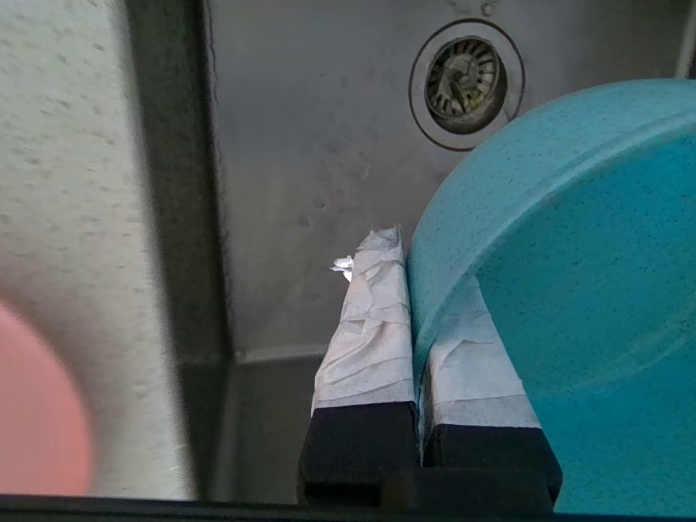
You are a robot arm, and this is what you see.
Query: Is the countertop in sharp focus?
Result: No, the countertop on the left looks somewhat blurred.
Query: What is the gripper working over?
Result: A metal sink
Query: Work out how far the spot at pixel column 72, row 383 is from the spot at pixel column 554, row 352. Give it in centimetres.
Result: Approx. 21.9 cm
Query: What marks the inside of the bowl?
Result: Small dark speckles are scattered over its surface.
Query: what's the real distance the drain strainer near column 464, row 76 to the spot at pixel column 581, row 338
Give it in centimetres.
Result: Approx. 34.3 cm
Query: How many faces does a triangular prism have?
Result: Five faces
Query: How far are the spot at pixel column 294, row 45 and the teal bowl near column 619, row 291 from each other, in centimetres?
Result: Approx. 34.0 cm
